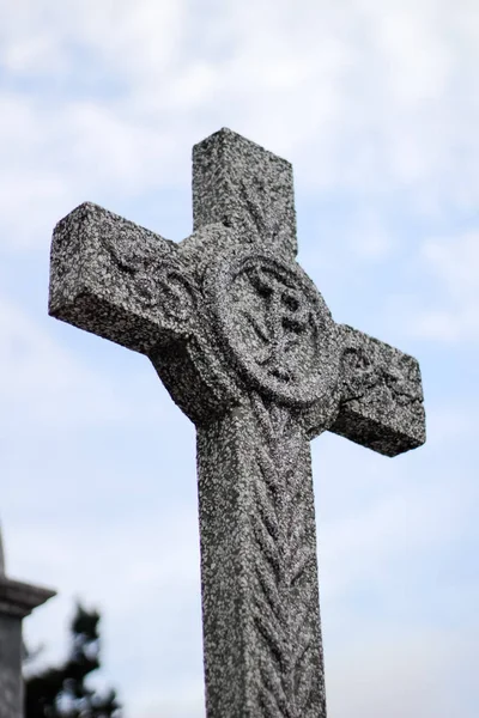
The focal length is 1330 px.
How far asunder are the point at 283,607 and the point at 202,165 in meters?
2.04

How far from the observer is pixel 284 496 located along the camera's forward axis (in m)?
5.24

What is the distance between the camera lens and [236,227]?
226 inches

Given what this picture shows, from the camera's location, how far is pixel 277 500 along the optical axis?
520cm

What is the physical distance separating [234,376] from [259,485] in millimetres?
449

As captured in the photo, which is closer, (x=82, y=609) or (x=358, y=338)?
(x=358, y=338)

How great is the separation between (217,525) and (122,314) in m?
0.88

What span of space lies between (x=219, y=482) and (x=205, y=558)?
293mm

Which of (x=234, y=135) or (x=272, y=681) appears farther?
(x=234, y=135)

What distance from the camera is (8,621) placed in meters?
3.70

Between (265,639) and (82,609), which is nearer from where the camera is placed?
(265,639)

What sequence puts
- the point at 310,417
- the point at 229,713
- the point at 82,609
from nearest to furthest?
1. the point at 229,713
2. the point at 310,417
3. the point at 82,609

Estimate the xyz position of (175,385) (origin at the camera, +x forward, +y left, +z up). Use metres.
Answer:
(5.27, 0.25, -0.11)

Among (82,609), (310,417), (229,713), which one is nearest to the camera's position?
(229,713)

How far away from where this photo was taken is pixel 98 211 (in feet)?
16.7

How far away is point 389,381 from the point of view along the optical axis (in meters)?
6.36

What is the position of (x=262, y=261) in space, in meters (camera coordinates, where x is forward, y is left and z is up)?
(5.66, -0.10, 0.42)

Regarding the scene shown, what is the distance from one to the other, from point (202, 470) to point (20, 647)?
5.11 feet

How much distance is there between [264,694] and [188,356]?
51.9 inches

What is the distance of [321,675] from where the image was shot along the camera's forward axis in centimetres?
509

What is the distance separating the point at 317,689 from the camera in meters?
5.05

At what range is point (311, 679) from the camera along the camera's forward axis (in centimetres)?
504

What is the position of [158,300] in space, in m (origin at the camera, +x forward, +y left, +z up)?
(5.14, 0.31, 0.23)
